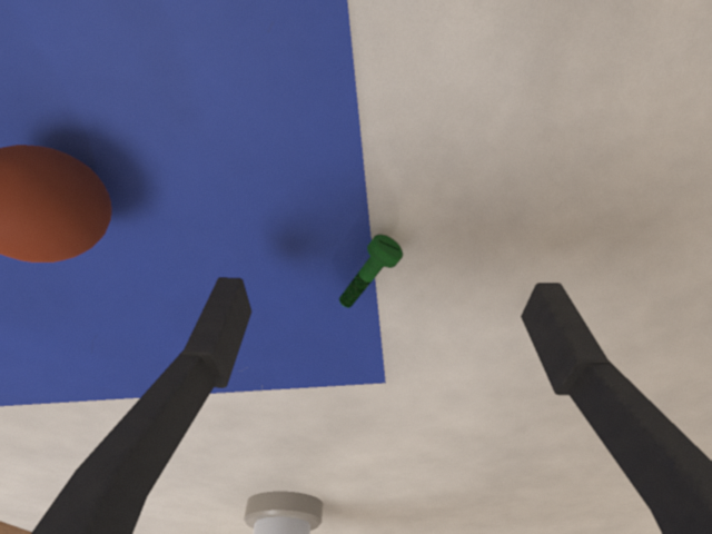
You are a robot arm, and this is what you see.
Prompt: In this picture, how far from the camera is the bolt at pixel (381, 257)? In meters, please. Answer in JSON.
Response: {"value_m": 0.144}

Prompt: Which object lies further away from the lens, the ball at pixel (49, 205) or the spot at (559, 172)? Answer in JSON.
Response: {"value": "spot at (559, 172)"}

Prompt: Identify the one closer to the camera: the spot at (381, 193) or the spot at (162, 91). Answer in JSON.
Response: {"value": "spot at (162, 91)"}

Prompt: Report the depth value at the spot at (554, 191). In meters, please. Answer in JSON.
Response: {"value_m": 0.141}

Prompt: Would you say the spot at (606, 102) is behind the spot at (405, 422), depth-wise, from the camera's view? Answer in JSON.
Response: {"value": false}

